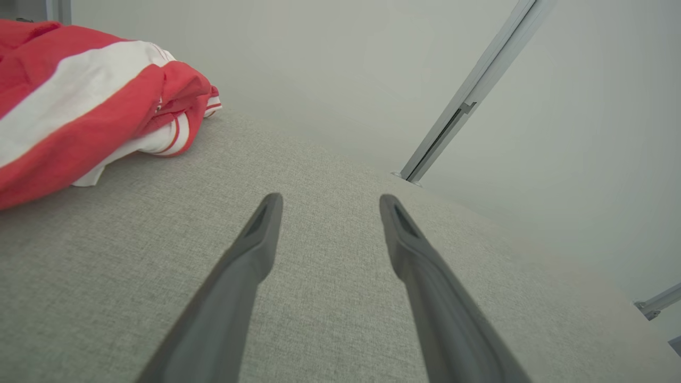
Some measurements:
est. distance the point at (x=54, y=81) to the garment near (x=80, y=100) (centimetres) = 1.8
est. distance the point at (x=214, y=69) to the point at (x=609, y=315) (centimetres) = 93.4
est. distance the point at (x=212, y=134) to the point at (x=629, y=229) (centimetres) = 115.4
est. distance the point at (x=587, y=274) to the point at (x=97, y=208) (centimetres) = 68.0
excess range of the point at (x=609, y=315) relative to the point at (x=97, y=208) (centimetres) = 18.3
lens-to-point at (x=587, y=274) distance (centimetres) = 44.2
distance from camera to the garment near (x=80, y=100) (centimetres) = 17.0
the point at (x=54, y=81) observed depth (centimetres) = 16.2
